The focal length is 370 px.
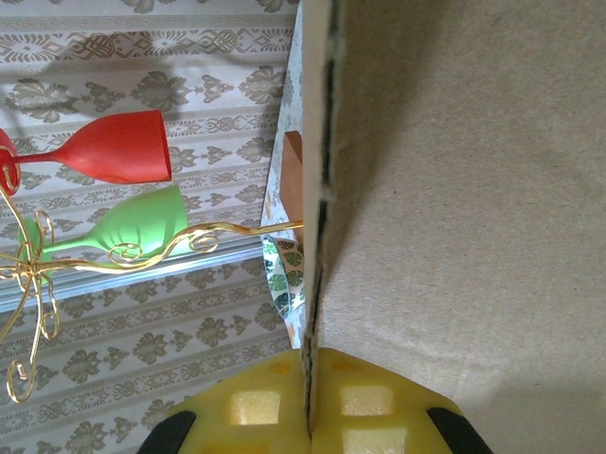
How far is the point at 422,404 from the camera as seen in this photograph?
0.210ft

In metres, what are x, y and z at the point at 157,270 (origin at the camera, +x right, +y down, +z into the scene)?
(-0.347, 0.104, 0.864)

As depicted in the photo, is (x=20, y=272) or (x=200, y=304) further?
(x=200, y=304)

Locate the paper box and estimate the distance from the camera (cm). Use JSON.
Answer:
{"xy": [455, 188], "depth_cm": 13.3}

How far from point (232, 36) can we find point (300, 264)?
0.952ft

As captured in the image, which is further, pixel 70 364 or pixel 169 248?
pixel 70 364

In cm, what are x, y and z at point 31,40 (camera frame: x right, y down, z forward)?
(-27.6, -18.8, 36.8)

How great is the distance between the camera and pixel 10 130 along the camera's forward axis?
45.1 cm

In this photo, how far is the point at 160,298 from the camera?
85.6 centimetres

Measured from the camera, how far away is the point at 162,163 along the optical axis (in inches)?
15.77

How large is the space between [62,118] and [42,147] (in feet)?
0.205

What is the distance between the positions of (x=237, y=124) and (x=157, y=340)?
0.529 m

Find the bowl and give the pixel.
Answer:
(283,280)

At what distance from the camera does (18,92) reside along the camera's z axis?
0.411m

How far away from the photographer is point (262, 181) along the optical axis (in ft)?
2.378

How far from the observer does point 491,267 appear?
15.4 centimetres

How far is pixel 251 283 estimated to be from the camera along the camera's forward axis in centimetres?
91.3

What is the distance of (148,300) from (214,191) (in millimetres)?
335

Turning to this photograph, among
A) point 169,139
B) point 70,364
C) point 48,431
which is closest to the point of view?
point 169,139
